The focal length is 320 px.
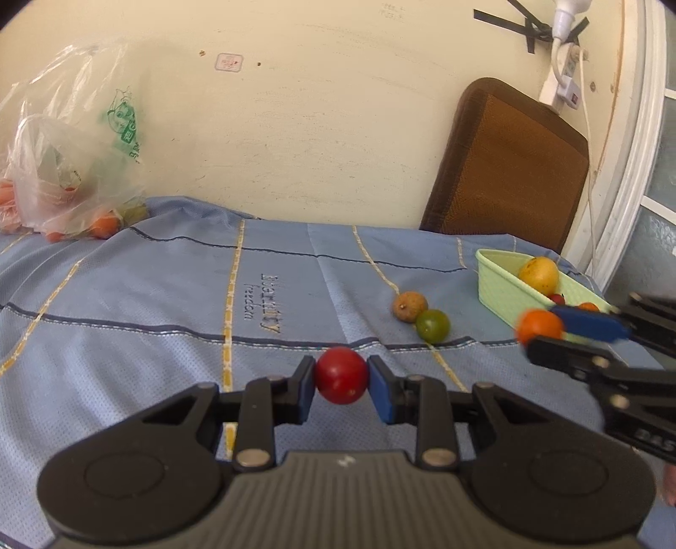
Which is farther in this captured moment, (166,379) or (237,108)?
(237,108)

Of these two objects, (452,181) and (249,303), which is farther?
(452,181)

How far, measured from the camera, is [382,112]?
377 millimetres

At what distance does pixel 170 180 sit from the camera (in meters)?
0.356

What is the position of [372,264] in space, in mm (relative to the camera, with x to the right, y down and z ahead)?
(31, -30, 369)

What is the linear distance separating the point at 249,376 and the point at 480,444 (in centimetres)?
13.3

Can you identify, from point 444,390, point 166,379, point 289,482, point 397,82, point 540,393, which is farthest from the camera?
point 397,82

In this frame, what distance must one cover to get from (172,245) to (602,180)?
80.8 cm

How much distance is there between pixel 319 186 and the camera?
1.370 feet

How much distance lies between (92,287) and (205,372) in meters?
0.137

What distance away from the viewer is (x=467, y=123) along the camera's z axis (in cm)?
38.2

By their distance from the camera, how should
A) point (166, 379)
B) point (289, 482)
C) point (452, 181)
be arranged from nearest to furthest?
1. point (289, 482)
2. point (166, 379)
3. point (452, 181)

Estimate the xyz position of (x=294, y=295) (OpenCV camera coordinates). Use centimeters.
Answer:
(-4.4, 0.4, 26.3)

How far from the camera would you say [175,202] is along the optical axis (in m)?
0.358

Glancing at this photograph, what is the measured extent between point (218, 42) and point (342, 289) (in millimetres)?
343

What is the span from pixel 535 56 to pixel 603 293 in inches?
19.96

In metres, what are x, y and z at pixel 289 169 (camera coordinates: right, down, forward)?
(-0.076, -0.161, 0.395)

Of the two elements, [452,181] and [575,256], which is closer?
[452,181]

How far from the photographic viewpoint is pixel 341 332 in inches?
9.07

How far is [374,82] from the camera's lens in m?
0.351

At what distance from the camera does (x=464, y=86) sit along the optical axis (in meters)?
0.371

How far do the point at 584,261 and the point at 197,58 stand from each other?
822mm

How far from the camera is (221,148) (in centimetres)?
35.5
